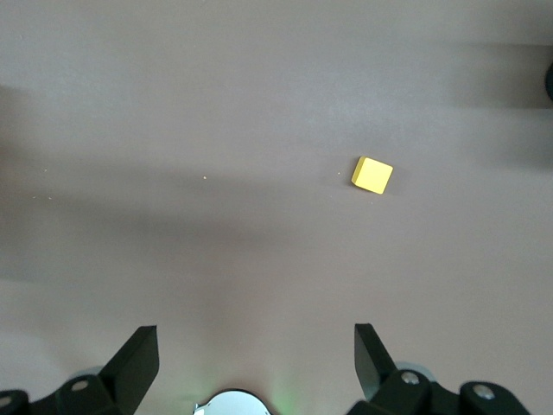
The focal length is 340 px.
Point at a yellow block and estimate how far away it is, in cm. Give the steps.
Position in the image: (371, 175)
Endpoints: (355, 168), (387, 181)
Span in pixels = sqrt((387 - 355)**2 + (181 - 168)**2) = 35 px
Actual span ~ 5.8 cm
Depth = focal length * actual span / span in pixels = 340 * 5.8 / 35 = 56.3 cm
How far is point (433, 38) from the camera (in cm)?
55.1
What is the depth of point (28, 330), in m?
0.725
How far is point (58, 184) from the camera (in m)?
0.648
